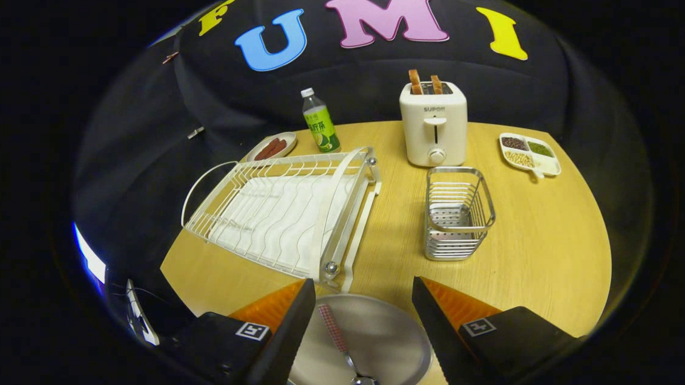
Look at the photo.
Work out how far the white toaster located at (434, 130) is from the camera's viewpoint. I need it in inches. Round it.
I'd estimate 12 in.

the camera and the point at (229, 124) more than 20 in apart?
yes

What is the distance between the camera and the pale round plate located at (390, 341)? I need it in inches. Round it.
It's about 6 in away.

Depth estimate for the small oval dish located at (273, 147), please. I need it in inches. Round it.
About 26 in.

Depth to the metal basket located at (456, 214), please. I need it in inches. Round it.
The depth is 11 in.

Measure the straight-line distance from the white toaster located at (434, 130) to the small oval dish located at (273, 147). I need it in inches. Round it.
approx 21 in

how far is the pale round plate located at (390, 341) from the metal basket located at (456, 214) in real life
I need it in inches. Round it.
Best guess: 9 in.

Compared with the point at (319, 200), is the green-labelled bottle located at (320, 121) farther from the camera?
yes

